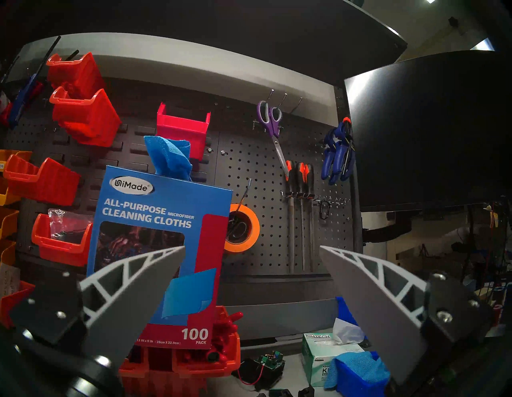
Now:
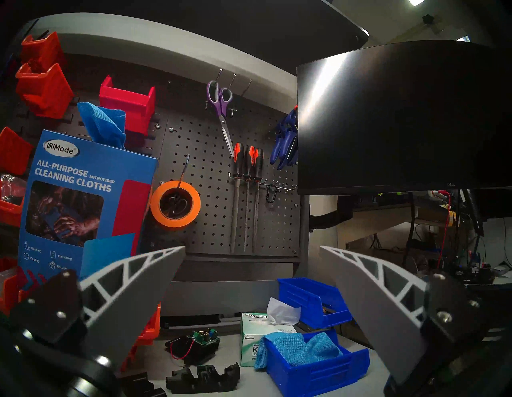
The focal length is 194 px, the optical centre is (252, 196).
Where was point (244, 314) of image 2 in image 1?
[306, 335]
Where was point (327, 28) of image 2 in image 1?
[367, 38]
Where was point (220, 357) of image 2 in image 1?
[287, 379]
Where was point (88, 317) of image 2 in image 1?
on the gripper
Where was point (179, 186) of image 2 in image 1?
[238, 209]
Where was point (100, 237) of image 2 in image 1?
[182, 275]
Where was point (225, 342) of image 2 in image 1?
[289, 363]
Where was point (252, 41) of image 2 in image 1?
[291, 56]
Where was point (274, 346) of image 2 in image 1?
[347, 366]
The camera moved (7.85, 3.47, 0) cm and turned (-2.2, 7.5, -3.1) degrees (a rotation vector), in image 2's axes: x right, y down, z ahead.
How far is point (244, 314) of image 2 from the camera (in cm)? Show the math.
In image 1: (306, 335)
Lens distortion: too large to triangulate
Estimated depth ≈ 47.9 cm
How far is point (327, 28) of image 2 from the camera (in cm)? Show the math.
In image 1: (367, 38)
Lens distortion: too large to triangulate
Estimated depth ≈ 51.6 cm
